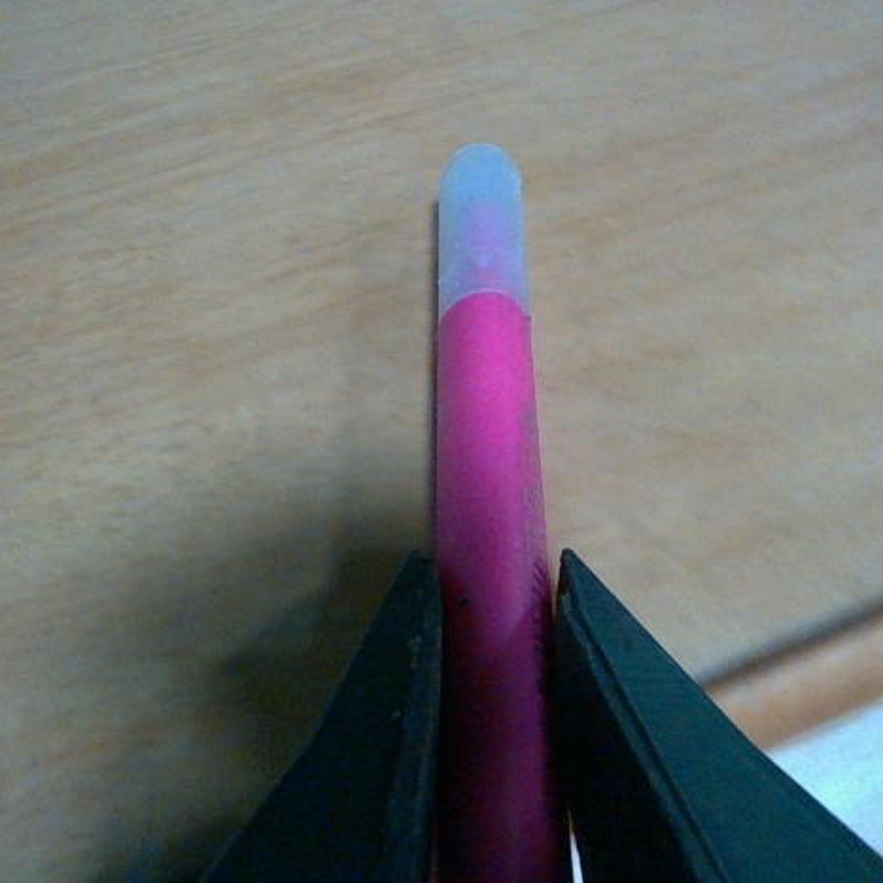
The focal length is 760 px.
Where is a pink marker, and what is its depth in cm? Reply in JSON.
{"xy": [500, 815], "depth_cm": 7.7}
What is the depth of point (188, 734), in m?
0.109
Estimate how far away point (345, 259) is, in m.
0.154
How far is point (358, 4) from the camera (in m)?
0.207
